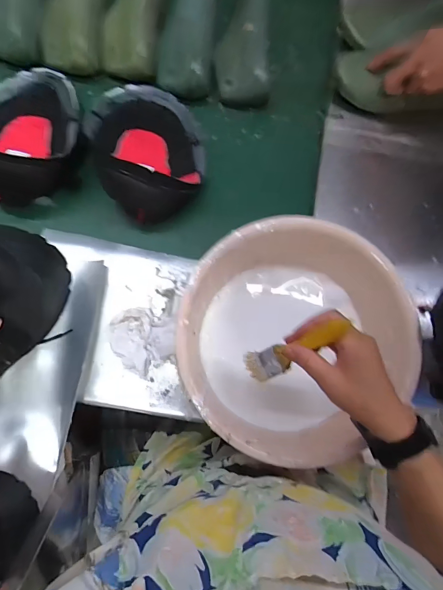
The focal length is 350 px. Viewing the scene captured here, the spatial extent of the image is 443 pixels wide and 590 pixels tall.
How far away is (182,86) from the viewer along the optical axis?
2.179ft

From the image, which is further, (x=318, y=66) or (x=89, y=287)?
(x=318, y=66)

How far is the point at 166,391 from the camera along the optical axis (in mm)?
525

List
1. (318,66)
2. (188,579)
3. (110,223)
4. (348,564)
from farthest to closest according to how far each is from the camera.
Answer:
1. (318,66)
2. (110,223)
3. (348,564)
4. (188,579)

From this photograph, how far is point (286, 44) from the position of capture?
0.756 meters

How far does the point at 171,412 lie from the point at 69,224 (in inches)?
14.27

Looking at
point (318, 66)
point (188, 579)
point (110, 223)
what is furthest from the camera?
point (318, 66)

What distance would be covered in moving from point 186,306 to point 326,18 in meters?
0.640

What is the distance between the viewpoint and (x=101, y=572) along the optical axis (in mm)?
230

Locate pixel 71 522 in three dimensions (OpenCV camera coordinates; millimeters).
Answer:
(-219, 332, 467)

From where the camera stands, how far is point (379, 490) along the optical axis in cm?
54.6

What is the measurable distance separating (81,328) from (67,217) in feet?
0.685

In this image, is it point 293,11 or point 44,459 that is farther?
point 293,11

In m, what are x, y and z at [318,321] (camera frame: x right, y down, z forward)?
(0.102, 0.030, 0.372)

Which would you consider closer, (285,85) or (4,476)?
(4,476)

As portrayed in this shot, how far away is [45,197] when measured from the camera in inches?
24.06

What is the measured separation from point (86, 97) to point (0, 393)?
0.518 metres

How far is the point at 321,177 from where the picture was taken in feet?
2.142

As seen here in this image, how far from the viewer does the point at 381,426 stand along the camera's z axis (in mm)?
328

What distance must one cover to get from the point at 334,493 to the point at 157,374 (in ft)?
1.089

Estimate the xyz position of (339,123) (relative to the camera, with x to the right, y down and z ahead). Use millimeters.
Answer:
(206, -291, 673)

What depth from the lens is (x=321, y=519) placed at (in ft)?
0.907

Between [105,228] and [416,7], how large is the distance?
65.3 centimetres
